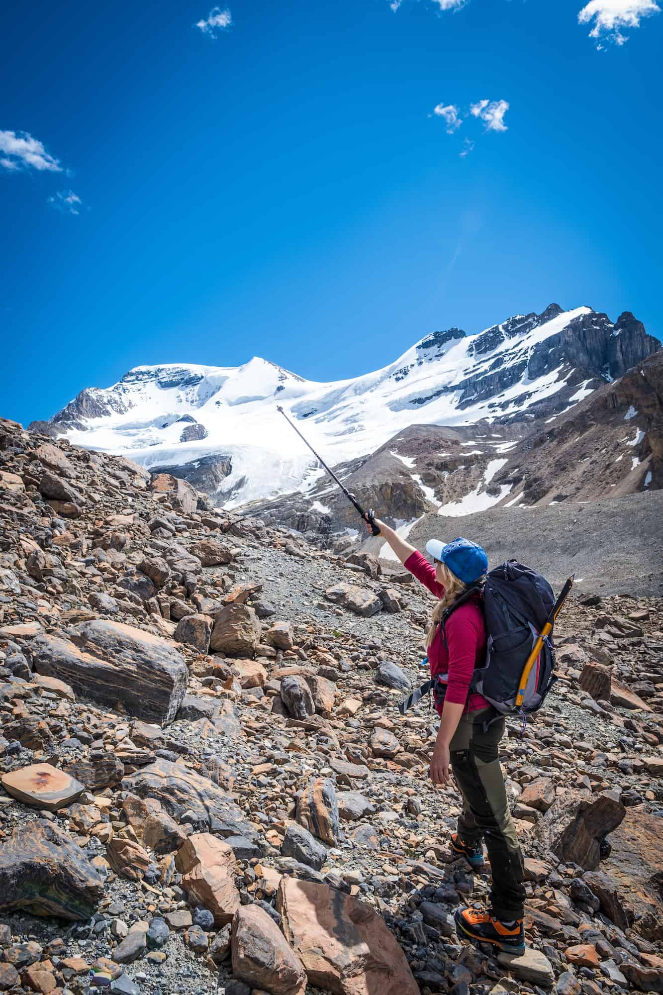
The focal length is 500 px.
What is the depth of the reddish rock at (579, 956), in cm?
362.1
